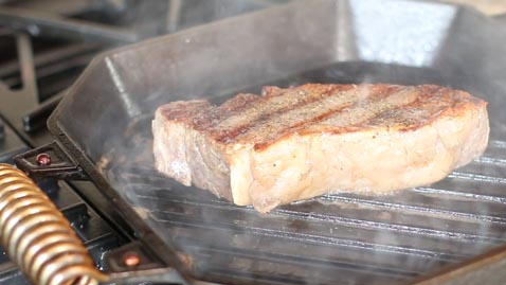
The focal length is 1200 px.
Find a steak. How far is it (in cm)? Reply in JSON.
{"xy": [318, 141], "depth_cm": 68.9}
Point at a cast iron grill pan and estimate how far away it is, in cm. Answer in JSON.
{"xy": [353, 220], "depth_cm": 69.1}
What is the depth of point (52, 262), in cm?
56.3
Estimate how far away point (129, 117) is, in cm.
78.6
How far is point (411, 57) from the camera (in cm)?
85.5
